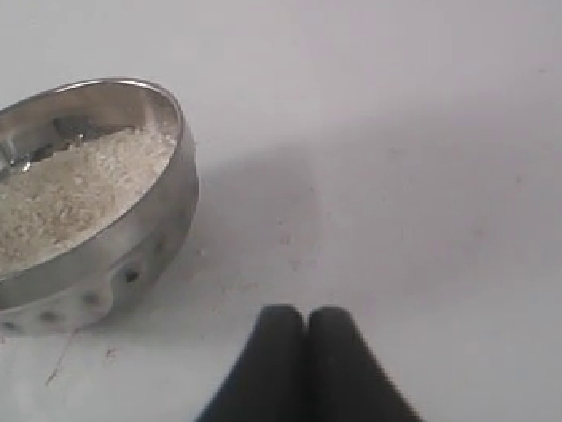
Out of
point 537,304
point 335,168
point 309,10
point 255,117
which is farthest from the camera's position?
point 309,10

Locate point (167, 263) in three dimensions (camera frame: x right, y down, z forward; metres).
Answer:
(-0.048, 0.022, 0.339)

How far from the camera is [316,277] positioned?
0.346 meters

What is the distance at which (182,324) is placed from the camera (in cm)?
34.8

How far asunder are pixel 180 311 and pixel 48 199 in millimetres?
83

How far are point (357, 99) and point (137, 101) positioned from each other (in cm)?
12.6

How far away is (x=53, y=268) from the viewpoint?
29.6 centimetres

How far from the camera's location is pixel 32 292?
0.301m

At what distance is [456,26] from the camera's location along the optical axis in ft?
1.510

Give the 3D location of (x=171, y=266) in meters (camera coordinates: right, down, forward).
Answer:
(-0.052, 0.026, 0.375)

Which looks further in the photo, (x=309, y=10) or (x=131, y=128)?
(x=309, y=10)

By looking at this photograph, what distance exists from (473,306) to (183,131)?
139 mm

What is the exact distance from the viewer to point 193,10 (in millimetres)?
563

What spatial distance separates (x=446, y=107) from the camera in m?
0.407

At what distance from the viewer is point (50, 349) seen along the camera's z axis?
35.7 centimetres

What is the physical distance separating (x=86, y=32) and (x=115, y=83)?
223 millimetres

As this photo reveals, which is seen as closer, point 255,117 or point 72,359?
point 72,359

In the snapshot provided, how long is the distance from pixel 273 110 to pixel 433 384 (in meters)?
0.203

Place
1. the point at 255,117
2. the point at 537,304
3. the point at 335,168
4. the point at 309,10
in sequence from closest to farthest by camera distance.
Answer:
the point at 537,304
the point at 335,168
the point at 255,117
the point at 309,10

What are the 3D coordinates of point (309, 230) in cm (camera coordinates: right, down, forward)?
(1.3, 0.9, 36.9)

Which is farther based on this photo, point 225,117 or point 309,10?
point 309,10

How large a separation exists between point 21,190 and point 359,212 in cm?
16.1

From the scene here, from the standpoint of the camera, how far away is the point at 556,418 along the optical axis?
0.273 m
